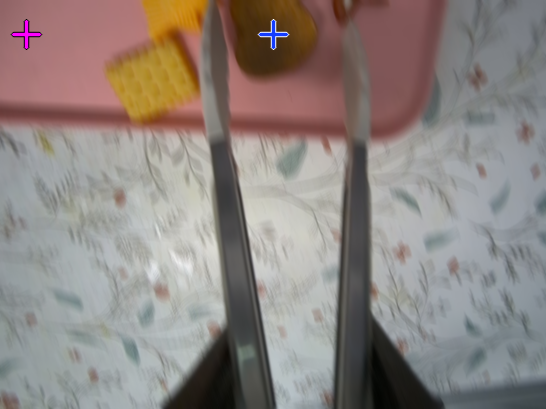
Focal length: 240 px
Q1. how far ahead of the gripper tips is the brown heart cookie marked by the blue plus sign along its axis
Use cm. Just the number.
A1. 10.2

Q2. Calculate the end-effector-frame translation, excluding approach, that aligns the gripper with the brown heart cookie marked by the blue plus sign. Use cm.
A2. 2.0 to the left, then 10.1 up

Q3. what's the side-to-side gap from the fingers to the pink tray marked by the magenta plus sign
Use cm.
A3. 16.4 to the left

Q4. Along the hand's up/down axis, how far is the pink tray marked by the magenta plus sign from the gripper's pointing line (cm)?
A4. 10.1 up

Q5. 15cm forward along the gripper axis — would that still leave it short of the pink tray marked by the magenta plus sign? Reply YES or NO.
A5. NO

